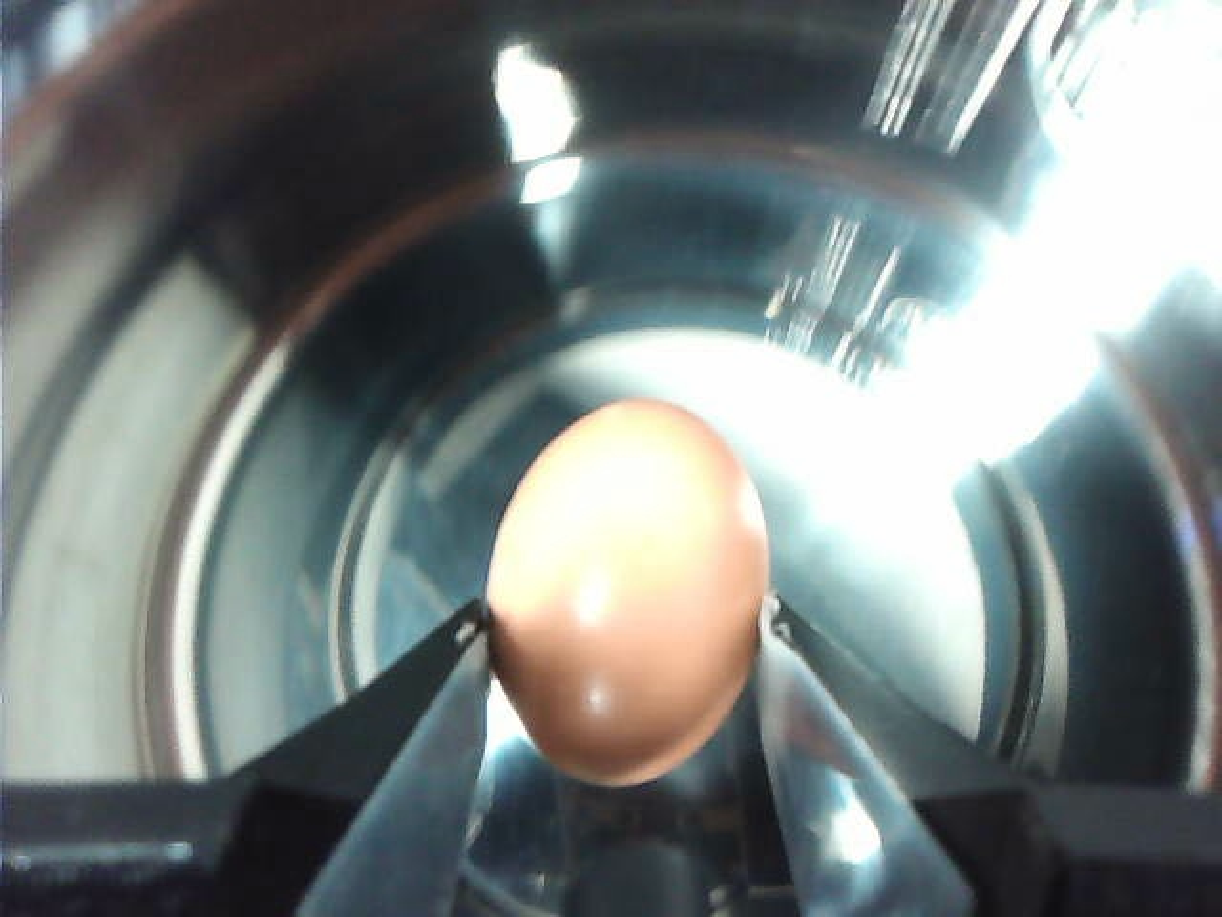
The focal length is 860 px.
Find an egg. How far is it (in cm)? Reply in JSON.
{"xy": [631, 553], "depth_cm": 11.5}
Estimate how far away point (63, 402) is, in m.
0.141
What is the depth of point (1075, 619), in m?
0.162
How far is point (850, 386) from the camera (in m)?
0.187
